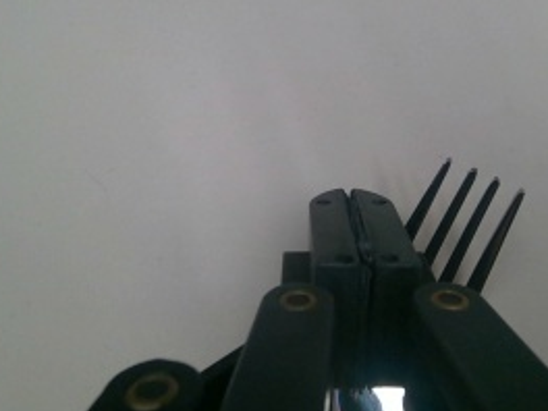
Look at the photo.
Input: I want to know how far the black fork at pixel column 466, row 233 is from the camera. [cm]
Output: 11.2 centimetres
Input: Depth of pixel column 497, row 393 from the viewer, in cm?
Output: 5.0 centimetres
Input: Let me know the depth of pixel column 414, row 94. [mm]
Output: 123 millimetres
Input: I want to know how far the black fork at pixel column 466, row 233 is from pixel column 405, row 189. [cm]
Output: 1.9 centimetres
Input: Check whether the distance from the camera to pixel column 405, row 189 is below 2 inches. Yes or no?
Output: No
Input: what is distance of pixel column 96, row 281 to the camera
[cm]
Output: 11.7 centimetres
